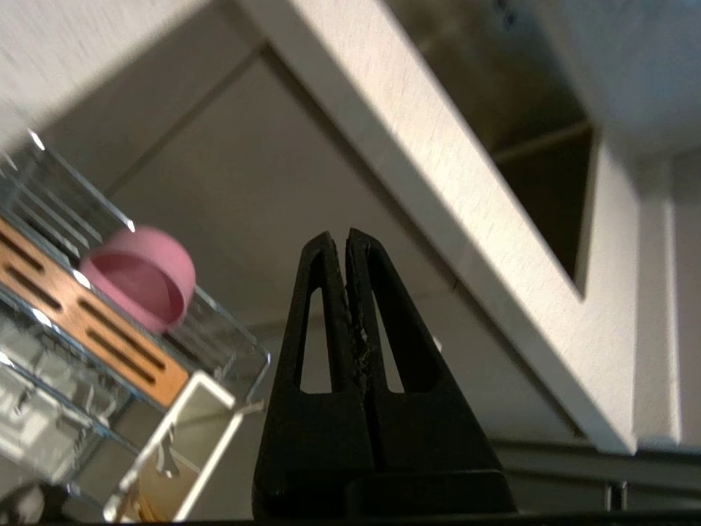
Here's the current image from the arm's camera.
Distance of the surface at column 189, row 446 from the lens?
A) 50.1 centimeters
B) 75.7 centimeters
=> A) 50.1 centimeters
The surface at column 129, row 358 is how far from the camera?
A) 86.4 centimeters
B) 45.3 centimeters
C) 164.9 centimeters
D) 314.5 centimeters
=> B) 45.3 centimeters
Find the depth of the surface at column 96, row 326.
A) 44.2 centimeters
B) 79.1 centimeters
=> A) 44.2 centimeters
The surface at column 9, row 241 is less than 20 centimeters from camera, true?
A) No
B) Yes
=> A) No
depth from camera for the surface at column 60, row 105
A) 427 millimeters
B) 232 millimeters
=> B) 232 millimeters
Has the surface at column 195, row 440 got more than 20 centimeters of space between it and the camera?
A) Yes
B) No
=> A) Yes
